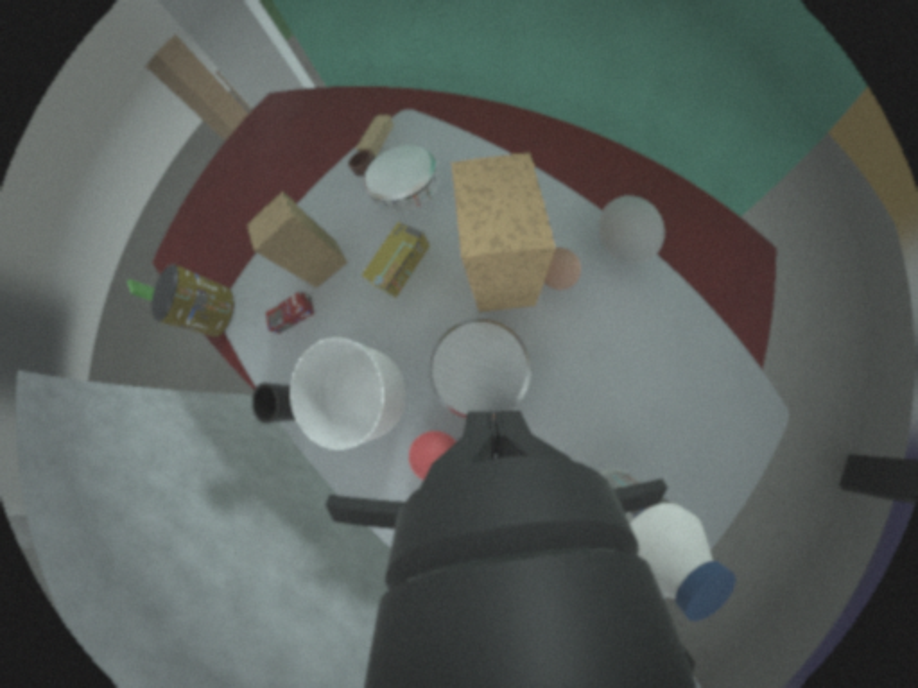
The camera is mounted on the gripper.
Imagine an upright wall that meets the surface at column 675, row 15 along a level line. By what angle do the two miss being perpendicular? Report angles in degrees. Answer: 90°.
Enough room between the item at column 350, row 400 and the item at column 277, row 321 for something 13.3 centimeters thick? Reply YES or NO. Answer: NO.
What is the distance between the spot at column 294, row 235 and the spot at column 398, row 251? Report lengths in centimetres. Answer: 10.1 centimeters.
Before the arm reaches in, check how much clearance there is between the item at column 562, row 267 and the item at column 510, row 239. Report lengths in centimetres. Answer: 0.6 centimeters.
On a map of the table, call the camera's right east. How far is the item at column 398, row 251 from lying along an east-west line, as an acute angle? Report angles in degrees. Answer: 59°.
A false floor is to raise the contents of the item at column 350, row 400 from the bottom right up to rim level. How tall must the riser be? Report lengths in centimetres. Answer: 5.5 centimeters.
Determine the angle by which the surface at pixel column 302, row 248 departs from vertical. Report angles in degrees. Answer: 0°.
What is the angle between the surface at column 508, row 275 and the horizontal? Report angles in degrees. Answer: 90°.
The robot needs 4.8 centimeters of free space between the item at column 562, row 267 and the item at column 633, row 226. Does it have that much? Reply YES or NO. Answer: NO.
